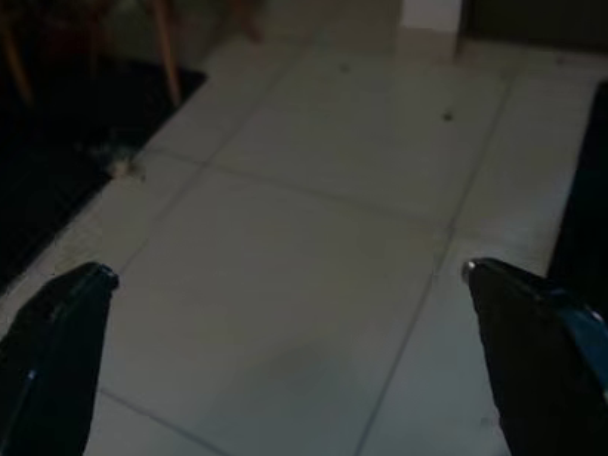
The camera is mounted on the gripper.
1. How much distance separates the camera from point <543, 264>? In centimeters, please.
approximately 111.8cm
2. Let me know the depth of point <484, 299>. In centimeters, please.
approximately 10.9cm
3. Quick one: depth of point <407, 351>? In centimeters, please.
approximately 102.2cm
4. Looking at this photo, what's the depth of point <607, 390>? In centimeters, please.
approximately 7.5cm
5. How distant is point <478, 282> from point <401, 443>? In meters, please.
approximately 0.882m
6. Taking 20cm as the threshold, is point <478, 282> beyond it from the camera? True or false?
false
